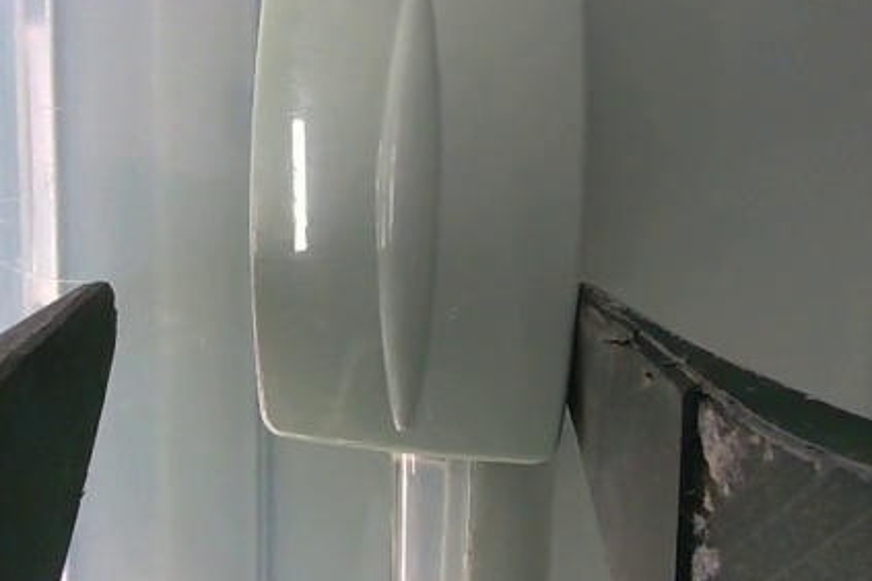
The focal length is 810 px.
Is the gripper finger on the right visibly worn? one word Yes
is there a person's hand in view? No, no hand visible.
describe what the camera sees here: A glossy pale grey-green piece with a raised central ridge sits between two dark gripper fingers, against a smooth pale background.
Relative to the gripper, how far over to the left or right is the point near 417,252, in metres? 0.014 m to the right
